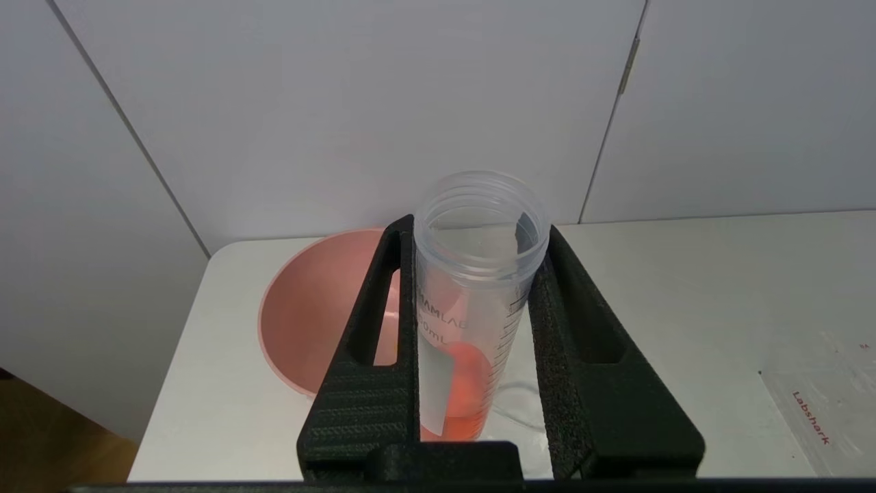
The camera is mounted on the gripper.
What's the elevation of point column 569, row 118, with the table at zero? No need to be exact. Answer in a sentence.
It's 13 centimeters up.
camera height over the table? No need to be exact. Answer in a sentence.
It's 35 centimeters up.
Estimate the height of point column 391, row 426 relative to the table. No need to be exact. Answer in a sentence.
It's 28 centimeters up.
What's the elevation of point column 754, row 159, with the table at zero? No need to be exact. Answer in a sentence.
It's 7 centimeters up.
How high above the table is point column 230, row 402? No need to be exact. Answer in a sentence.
Its height is 0 centimeters.
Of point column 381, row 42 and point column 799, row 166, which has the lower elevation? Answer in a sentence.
It's point column 799, row 166.
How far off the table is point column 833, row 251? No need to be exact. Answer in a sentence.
It's 0 centimeters up.
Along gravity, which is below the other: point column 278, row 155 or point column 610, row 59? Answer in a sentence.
It's point column 278, row 155.
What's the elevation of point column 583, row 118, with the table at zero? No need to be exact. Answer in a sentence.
It's 13 centimeters up.
